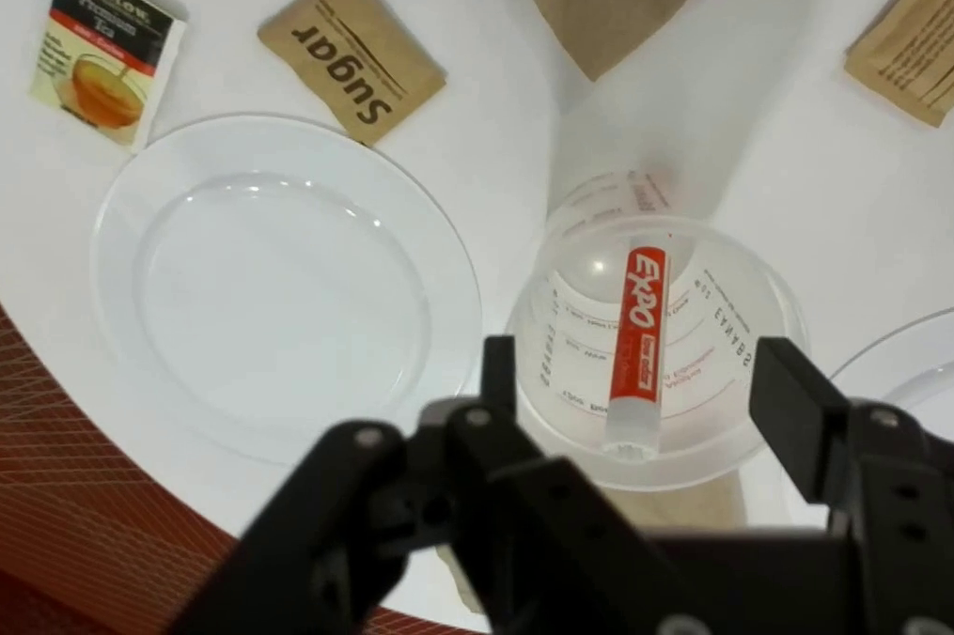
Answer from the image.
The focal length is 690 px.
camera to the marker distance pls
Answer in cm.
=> I'd say 24 centimeters.
